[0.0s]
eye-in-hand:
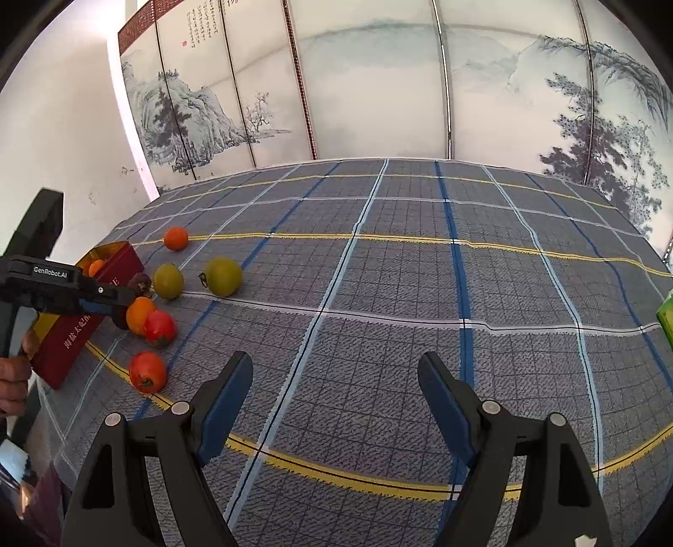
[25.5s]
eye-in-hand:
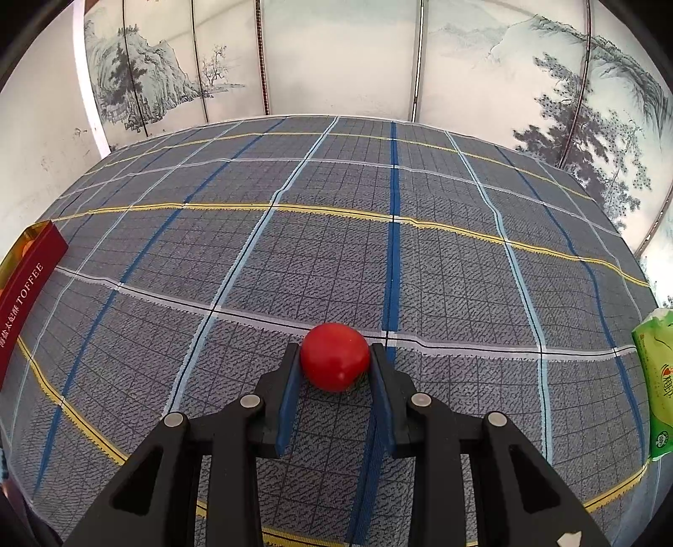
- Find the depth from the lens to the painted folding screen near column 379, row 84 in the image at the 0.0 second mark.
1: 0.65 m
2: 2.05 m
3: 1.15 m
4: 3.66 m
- 1: 0.65 m
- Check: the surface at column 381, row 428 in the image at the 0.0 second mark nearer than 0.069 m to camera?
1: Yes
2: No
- 2: No
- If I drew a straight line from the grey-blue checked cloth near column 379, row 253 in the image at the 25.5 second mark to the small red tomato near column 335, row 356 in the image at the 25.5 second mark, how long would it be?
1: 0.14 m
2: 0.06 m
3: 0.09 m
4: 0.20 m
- 3: 0.09 m
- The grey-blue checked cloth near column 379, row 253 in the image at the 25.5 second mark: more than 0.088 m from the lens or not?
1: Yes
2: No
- 1: Yes
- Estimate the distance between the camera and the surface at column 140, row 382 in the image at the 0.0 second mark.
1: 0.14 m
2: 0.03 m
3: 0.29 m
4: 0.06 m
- 1: 0.14 m
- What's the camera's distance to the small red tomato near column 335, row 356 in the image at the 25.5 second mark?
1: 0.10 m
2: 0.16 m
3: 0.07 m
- 1: 0.10 m
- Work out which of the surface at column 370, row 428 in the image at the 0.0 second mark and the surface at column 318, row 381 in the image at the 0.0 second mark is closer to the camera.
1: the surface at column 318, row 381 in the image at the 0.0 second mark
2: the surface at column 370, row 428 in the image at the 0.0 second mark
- 2: the surface at column 370, row 428 in the image at the 0.0 second mark
